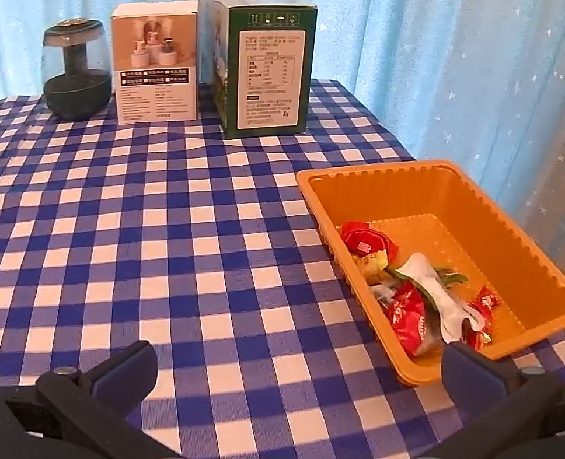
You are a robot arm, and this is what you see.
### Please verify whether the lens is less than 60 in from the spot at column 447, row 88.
yes

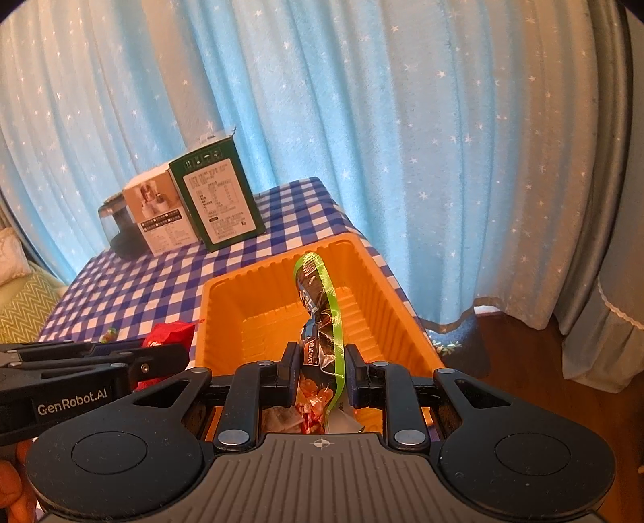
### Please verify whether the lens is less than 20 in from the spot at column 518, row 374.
no

